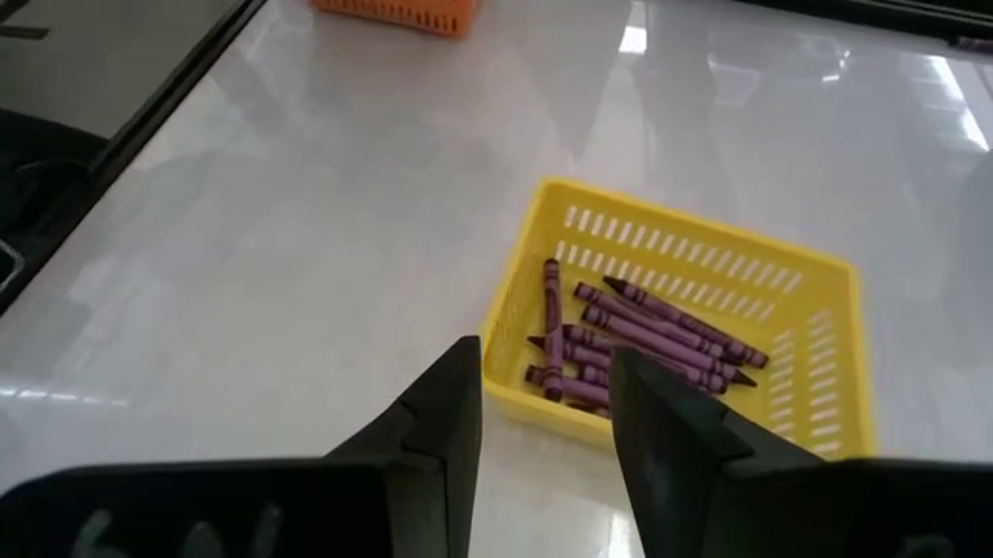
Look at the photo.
Report the distance the purple crayon at (739, 351) lies ahead of the fingertips along the gripper's heading. In m, please. A rough figure will do.
Answer: 0.13 meters
how far till the fingertips are even with the yellow tray at (773, 292)
In m, please. A rough figure will do.
Answer: 0.14 meters
need to line the fingers up with the purple crayon at (739, 351), which way, left or right?
Answer: Right
Tell me whether the yellow tray at (773, 292) is left or right of the end effector.
Answer: Right
